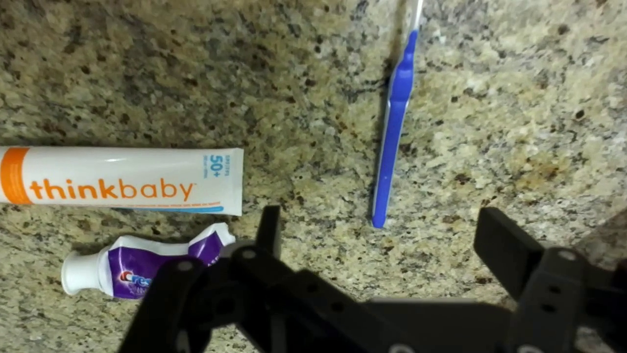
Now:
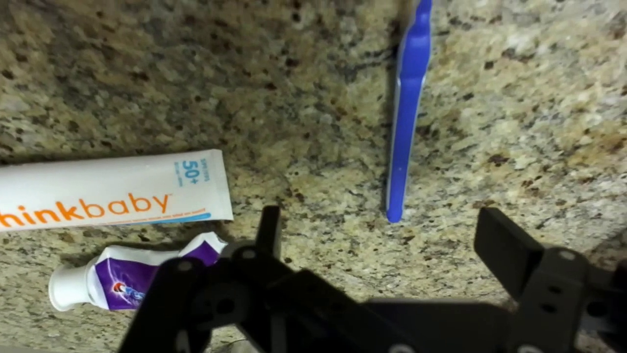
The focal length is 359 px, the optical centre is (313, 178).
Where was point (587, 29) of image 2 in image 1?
[522, 79]
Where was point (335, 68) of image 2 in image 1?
[342, 90]
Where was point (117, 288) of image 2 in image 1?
[124, 277]
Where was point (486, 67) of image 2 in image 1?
[452, 101]
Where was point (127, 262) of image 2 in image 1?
[138, 250]
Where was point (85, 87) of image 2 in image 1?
[145, 86]
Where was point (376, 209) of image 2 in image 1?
[363, 216]
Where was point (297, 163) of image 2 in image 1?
[302, 168]
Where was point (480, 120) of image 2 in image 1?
[448, 143]
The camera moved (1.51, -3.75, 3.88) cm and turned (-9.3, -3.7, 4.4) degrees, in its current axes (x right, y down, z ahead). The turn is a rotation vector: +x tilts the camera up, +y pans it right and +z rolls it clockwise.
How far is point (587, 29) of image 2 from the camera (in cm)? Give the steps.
Same point in image 1: (522, 79)
Lens distortion: small
Corrected for the turn = (522, 79) rotated by (9.3, 3.7, -4.4) degrees = (558, -12)
Disparity in y = -12 - 29 = -41 px
Pixels from centre = -12 - 178 = -190 px
Depth = (focal length * move down - pixels from centre * move ahead) / disparity = (359 * (-3.75) - (-190) * 3.88) / (-41) = (-1346.25 - (-737.2)) / (-41) = -609.05 / (-41) = 14.9 cm
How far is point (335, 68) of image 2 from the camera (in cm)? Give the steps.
Same point in image 1: (342, 90)
Lens distortion: small
Corrected for the turn = (342, 90) rotated by (9.3, 3.7, -4.4) degrees = (358, 21)
Disparity in y = 21 - 68 = -47 px
Pixels from centre = 21 - 178 = -157 px
Depth = (focal length * move down - pixels from centre * move ahead) / disparity = (359 * (-3.75) - (-157) * 3.88) / (-47) = (-1346.25 - (-609.16)) / (-47) = -737.09 / (-47) = 15.7 cm
